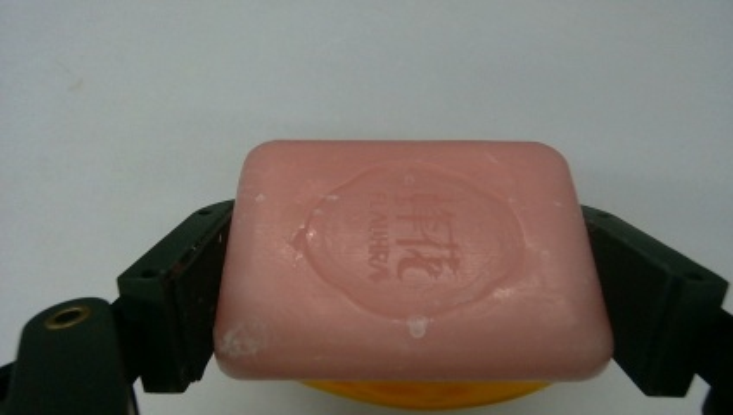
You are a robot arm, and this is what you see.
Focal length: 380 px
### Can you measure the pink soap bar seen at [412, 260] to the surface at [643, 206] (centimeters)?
16.2 cm or so.

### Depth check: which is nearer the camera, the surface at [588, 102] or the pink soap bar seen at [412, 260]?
The pink soap bar seen at [412, 260] is closer.

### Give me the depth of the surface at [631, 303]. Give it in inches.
Roughly 2.8 in.

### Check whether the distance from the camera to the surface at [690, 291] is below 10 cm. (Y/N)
Y.

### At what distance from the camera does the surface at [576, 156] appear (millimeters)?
I'd estimate 189 mm.

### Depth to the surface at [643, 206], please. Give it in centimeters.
Around 17.7 cm.

